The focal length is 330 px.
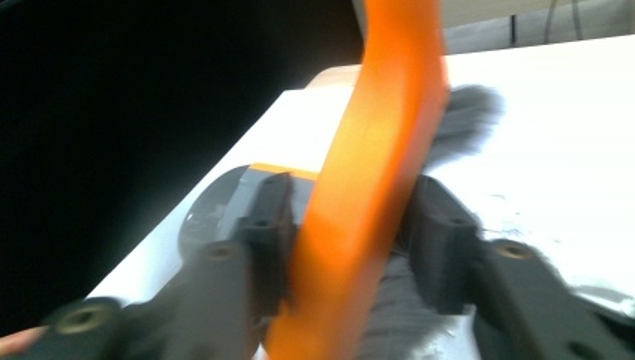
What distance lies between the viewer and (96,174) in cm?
58.3

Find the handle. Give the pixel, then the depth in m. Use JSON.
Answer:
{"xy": [375, 173], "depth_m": 0.085}

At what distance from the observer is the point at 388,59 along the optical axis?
86mm

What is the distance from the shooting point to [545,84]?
0.30 m

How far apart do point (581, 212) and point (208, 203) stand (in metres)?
0.34

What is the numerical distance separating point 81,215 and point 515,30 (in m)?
1.84

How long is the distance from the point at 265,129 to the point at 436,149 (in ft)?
0.86

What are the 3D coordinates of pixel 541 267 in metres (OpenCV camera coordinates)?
(0.045, 0.017, 0.064)

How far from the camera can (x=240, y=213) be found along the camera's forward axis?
35.9cm

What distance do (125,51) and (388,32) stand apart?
681 mm

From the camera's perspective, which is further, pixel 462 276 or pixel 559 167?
pixel 559 167

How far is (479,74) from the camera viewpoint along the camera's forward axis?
1.266 feet

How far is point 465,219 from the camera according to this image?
0.247 ft

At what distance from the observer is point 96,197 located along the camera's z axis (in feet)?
1.92

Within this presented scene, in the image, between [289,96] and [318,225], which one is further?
[289,96]

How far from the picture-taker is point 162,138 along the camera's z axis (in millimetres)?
674

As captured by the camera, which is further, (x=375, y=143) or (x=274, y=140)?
(x=274, y=140)

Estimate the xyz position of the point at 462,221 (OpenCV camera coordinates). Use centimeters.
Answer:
(3.4, 0.9, 7.5)
